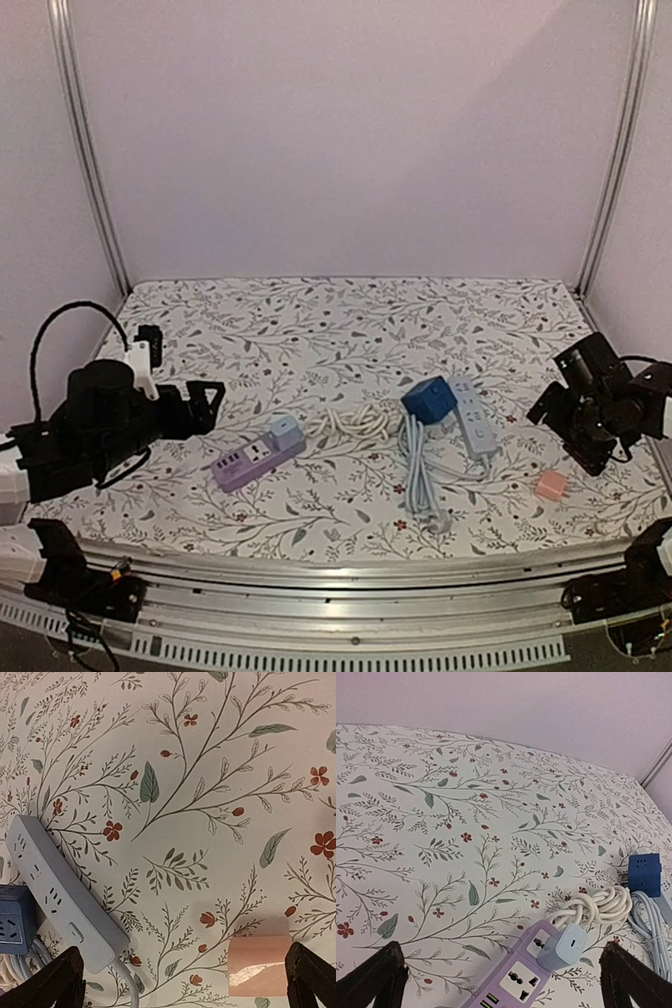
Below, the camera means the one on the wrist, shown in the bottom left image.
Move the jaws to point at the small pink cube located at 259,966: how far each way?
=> 5.0 cm right, then 4.6 cm down
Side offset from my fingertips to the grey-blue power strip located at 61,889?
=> 10.2 cm left
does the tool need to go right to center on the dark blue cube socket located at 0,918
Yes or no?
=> No
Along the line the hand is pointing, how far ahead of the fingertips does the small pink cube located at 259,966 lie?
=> 2.6 cm
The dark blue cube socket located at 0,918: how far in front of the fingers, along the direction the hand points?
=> 6.4 cm
